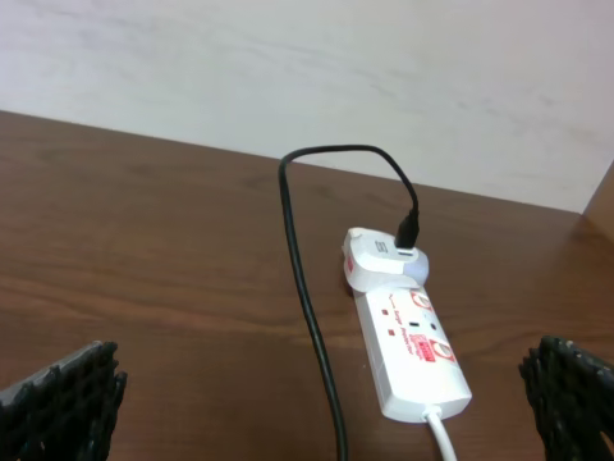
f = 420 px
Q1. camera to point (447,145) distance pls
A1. Somewhere near 622 millimeters.

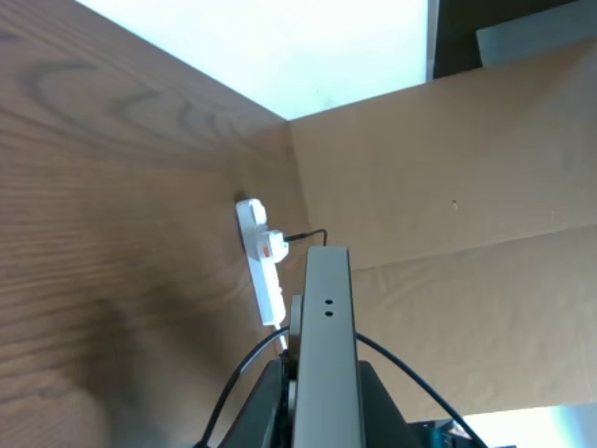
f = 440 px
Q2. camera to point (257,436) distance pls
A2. Somewhere near 64 millimeters.

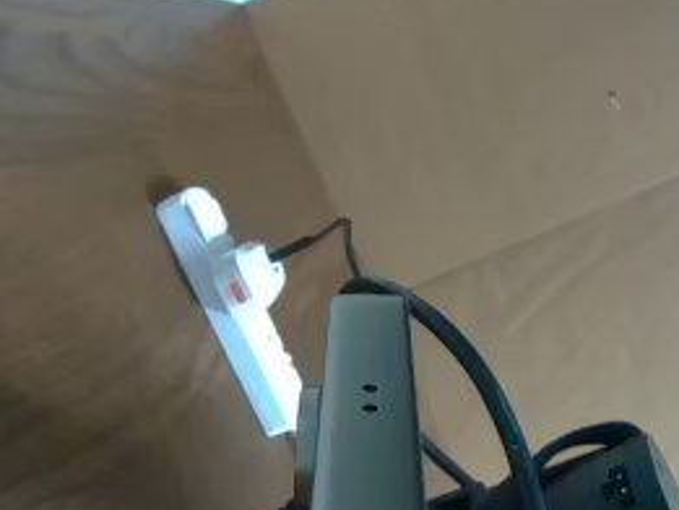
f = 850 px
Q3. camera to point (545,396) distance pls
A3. Somewhere near 1048 millimeters.

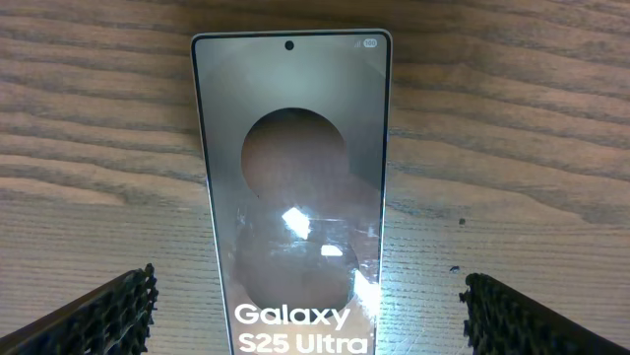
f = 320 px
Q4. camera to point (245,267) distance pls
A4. Somewhere near 150 millimeters.

